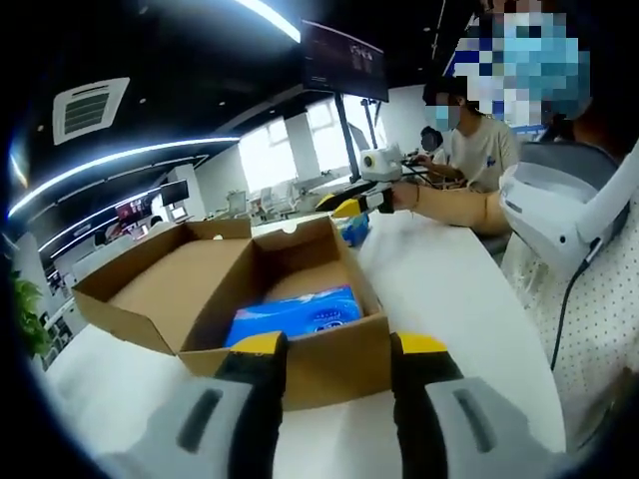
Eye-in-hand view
Prompt: closer one? the surface at (394, 154) / the surface at (308, 202)
(a) the surface at (394, 154)
(b) the surface at (308, 202)
Response: a

Prompt: closer one? the white bench at pixel (449, 299) / the surface at (394, 188)
(a) the surface at (394, 188)
(b) the white bench at pixel (449, 299)
Response: b

Prompt: closer one? the surface at (218, 296) / the surface at (416, 125)
(a) the surface at (416, 125)
(b) the surface at (218, 296)
Response: b

Prompt: closer one? the surface at (175, 210) / the surface at (274, 164)
(a) the surface at (274, 164)
(b) the surface at (175, 210)
Response: b

Prompt: How long would a straight line from the white bench at pixel (449, 299) to the surface at (175, 210) be?
(a) 3.71 m
(b) 6.92 m
Response: a

Prompt: I'd like to know the distance between the surface at (308, 202) and the surface at (394, 154).
(a) 1.16 m
(b) 1.89 m
(c) 3.07 m
Response: c

